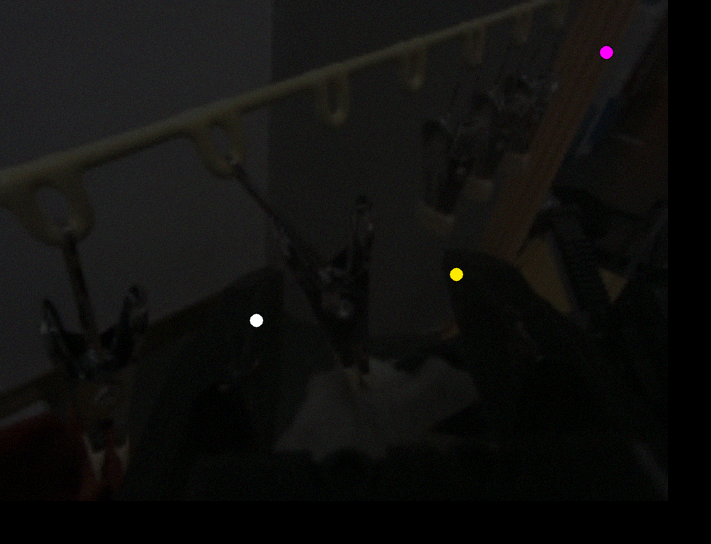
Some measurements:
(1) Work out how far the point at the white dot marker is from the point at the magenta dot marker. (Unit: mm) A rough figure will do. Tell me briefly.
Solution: 407 mm
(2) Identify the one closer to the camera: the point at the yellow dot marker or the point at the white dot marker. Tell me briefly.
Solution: The point at the white dot marker is nearer.
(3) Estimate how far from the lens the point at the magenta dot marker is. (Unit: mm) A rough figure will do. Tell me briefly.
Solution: Looks like 350 mm.
